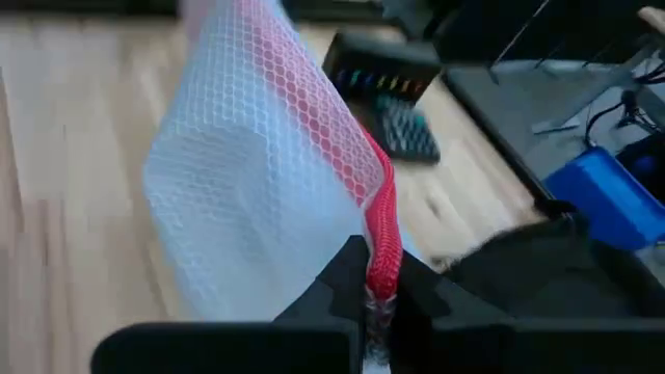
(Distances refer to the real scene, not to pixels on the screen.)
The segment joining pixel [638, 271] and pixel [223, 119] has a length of 0.544 m.
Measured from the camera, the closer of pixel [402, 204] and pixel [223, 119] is pixel [223, 119].
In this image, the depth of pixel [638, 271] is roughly 0.432 m.
